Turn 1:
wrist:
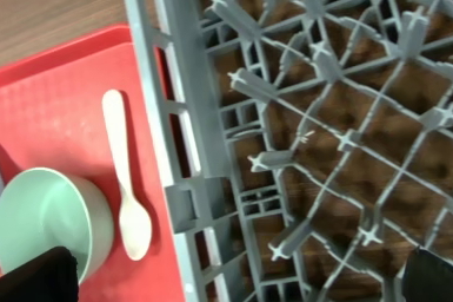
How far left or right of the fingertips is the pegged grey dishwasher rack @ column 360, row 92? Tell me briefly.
About 92 mm right, I think.
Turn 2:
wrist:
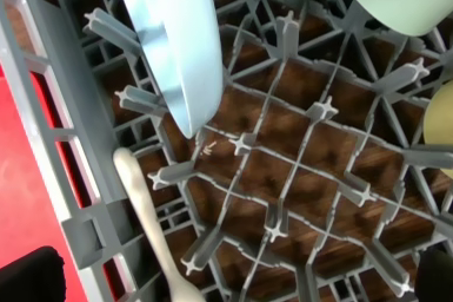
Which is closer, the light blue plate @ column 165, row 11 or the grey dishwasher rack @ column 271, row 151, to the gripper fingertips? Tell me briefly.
The light blue plate is nearer.
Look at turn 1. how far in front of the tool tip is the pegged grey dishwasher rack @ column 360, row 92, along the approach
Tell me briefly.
207 mm or so.
